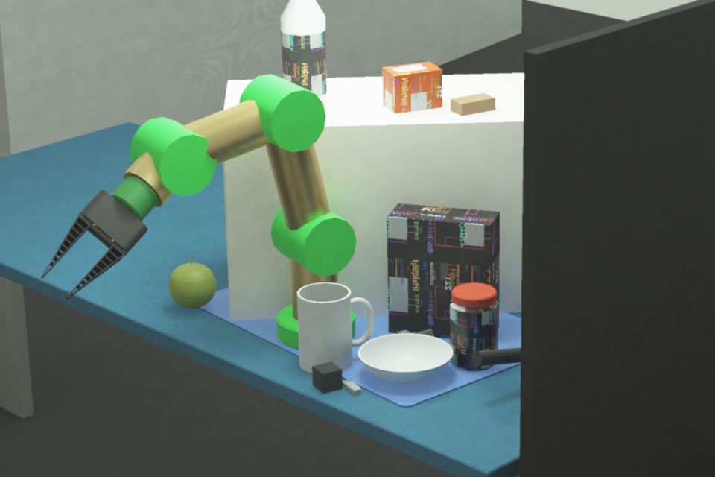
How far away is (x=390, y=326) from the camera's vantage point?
9.805 ft

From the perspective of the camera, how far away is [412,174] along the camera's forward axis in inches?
117.11

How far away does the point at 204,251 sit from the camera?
10.985ft

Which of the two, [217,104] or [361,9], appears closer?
[217,104]

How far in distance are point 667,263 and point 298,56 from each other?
2.397 feet

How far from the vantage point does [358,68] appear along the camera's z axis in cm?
724.6

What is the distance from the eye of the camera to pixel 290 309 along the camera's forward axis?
299.8 centimetres

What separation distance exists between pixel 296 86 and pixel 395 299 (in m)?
0.384

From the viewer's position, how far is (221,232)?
343.4cm

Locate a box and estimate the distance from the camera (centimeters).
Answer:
[412, 87], 299.3 centimeters

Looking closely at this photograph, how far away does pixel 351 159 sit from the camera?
2.964 meters

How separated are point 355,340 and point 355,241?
0.149 m

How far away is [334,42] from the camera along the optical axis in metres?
7.095

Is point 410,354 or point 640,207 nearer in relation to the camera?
point 640,207

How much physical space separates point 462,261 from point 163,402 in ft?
6.669

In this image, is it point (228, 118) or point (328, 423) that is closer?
point (228, 118)

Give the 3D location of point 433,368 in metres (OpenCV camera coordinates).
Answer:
(0.109, 0.187, 2.782)

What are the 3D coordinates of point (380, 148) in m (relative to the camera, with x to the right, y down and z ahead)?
(0.035, -0.137, 2.959)
